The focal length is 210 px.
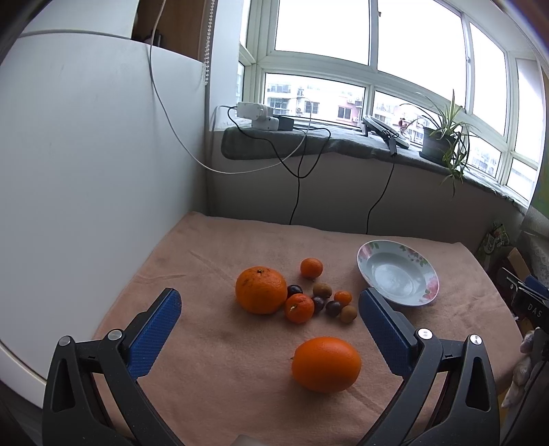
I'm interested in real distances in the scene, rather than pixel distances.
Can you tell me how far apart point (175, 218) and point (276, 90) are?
1.103 meters

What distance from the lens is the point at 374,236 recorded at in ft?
1.578

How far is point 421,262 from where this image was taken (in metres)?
0.352

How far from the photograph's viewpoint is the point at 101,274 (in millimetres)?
218

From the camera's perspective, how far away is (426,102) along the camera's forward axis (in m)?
0.948

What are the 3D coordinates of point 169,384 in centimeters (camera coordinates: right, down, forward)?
(-11.6, 18.1, 17.3)

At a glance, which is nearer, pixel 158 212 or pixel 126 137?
pixel 126 137

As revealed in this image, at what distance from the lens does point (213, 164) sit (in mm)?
583

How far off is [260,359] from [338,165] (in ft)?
1.644

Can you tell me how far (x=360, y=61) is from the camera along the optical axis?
91.3cm

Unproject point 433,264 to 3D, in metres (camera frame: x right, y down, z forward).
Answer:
(0.389, 0.088, 0.384)

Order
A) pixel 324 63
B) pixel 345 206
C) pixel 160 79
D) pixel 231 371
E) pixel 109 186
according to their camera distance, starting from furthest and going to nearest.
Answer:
pixel 324 63, pixel 345 206, pixel 160 79, pixel 109 186, pixel 231 371

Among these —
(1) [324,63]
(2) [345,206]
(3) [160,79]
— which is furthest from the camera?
(1) [324,63]

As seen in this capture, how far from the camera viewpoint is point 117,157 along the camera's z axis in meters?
0.231

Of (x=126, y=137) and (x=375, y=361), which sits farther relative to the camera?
(x=126, y=137)

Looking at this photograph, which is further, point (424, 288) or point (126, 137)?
point (424, 288)

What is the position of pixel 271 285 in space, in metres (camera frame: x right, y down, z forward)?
(0.002, 0.077, 0.271)

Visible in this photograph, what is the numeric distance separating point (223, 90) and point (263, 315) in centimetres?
65.3

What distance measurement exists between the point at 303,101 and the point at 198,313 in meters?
1.306

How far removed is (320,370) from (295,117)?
1329mm

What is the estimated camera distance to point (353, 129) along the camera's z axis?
1.119 m

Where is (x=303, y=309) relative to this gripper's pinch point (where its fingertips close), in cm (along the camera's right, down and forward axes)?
(4.5, 7.4, 13.2)

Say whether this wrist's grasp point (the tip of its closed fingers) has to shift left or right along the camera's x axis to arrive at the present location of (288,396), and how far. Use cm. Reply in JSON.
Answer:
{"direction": "right", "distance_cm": 2.1}

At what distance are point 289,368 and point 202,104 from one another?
60.1 centimetres

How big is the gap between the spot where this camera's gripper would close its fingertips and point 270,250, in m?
0.277

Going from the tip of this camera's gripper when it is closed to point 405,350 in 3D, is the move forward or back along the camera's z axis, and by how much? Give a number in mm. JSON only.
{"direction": "back", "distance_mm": 73}

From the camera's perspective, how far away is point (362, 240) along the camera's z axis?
457 millimetres
